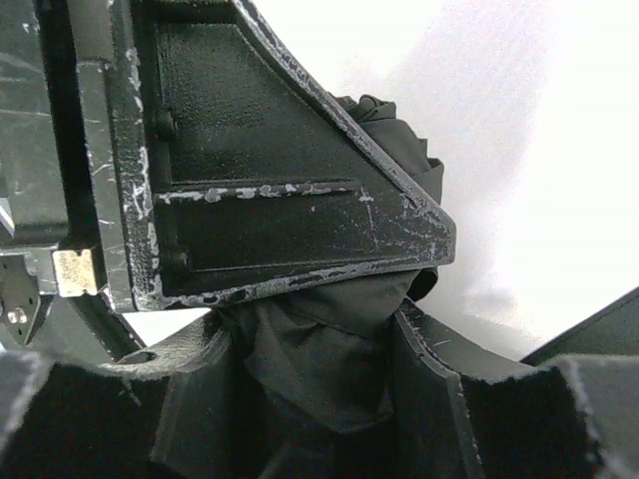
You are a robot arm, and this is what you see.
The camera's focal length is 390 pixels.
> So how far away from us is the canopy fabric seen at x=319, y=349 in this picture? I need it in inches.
Roughly 4.2 in from the viewpoint.
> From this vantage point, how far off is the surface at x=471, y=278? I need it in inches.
Somewhere near 6.9 in.
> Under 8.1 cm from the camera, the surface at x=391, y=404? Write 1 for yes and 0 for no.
0
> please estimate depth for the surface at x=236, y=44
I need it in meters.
Close to 0.091 m.
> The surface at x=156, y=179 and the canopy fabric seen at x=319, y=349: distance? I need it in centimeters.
About 6.0 cm apart.
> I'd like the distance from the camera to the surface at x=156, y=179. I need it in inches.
3.4 in, roughly.
